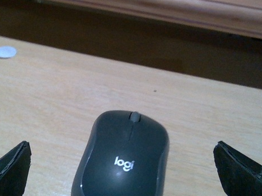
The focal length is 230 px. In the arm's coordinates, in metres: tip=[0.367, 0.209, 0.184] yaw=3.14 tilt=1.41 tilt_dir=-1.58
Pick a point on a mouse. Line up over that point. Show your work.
Mouse: pixel (122, 171)
Spot straight below the gripper: (111, 194)
Gap right in the picture ≈ 0.006 m
Gap up in the picture ≈ 0.012 m
Picture right, in the arm's axes = (cos(yaw), sin(yaw)) = (cos(3.14), sin(3.14)) = (-1.000, 0.002)
Picture up, in the arm's axes = (-sin(yaw), cos(yaw)) = (-0.002, -1.000)
Move = gap right × picture right + gap up × picture up = 0.006 × (-1.000, 0.002) + 0.012 × (-0.002, -1.000) = (-0.006, -0.012) m
New position = tip + move = (0.367, 0.209) + (-0.006, -0.012) = (0.361, 0.197) m
Length of the move = √((-0.006)² + (-0.012)²) = 0.013 m
Lined up to begin with (within 0.02 m)? 0.013 < 0.02, so yes
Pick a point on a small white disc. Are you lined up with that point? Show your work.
Small white disc: pixel (6, 52)
Spot straight below the gripper: (111, 194)
Gap right in the picture ≈ -0.117 m
Gap up in the picture ≈ 0.175 m
Picture right, in the arm's axes = (cos(yaw), sin(yaw)) = (cos(3.14), sin(3.14)) = (-1.000, 0.002)
Picture up, in the arm's axes = (-sin(yaw), cos(yaw)) = (-0.002, -1.000)
Move = gap right × picture right + gap up × picture up = -0.117 × (-1.000, 0.002) + 0.175 × (-0.002, -1.000) = (0.117, -0.175) m
New position = tip + move = (0.367, 0.209) + (0.117, -0.175) = (0.484, 0.034) m
Length of the move = √(0.117² + (-0.175)²) = 0.211 m
Lined up (within 0.02 m)? 0.211 ≥ 0.02, so no
